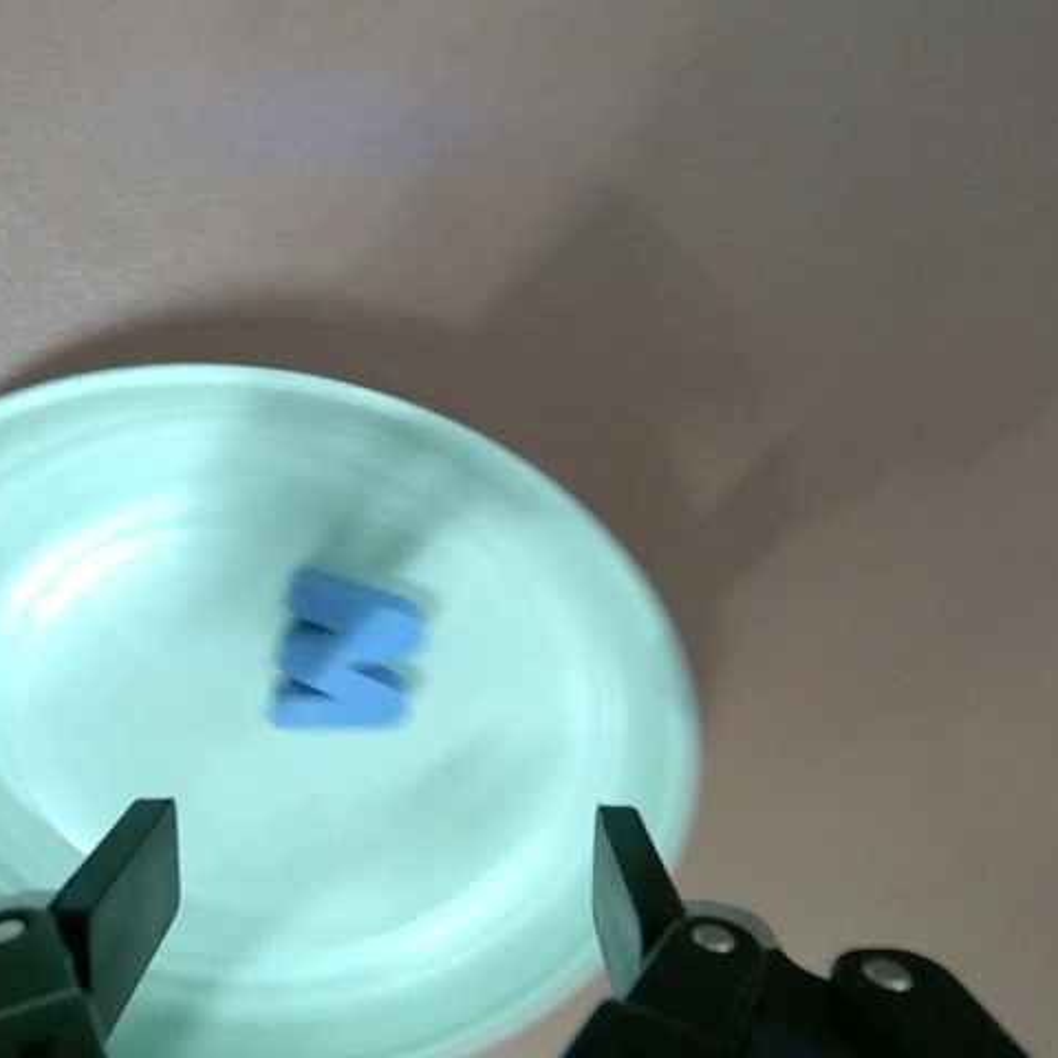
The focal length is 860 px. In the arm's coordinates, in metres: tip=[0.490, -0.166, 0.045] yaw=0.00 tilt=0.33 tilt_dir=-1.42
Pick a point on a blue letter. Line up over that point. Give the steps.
Blue letter: pixel (347, 651)
Where the gripper would land: (387, 733)
Gap right in the picture ≈ -0.008 m
Gap up in the picture ≈ 0.024 m
Picture right, in the arm's axes = (cos(yaw), sin(yaw)) = (cos(0.00), sin(0.00)) = (1.000, 0.000)
Picture up, in the arm's axes = (-sin(yaw), cos(yaw)) = (0.000, 1.000)
Move = gap right * picture right + gap up * picture up = -0.008 * (1.000, 0.000) + 0.024 * (0.000, 1.000) = (-0.008, 0.024) m
Target = tip + move = (0.490, -0.166) + (-0.008, 0.024) = (0.482, -0.142) m
Length of the move = sqrt((-0.008)^2 + 0.024^2) = 0.025 m
Lined up before moving (within 0.02 m)? 0.025 >= 0.02, so no
